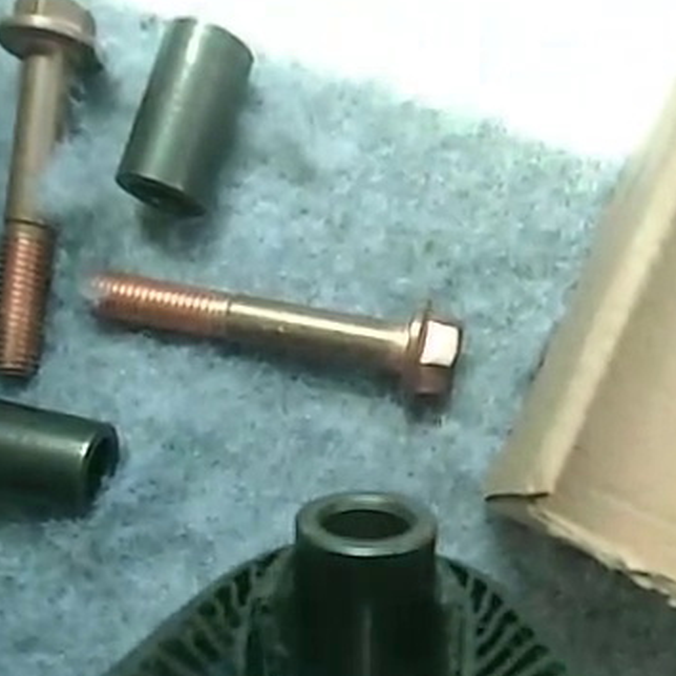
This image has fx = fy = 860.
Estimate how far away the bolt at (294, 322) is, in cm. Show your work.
Actual size ≈ 7.3 cm
Edges: (101, 274), (455, 362)
Size in pixels = √((455 - 101)² + (362 - 274)²) = 365 px
Depth = focal length · actual size / size in pixels = 860 · 7.3 / 365 = 17.2 cm
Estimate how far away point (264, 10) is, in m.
0.183
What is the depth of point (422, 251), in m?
0.177
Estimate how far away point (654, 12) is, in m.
0.185
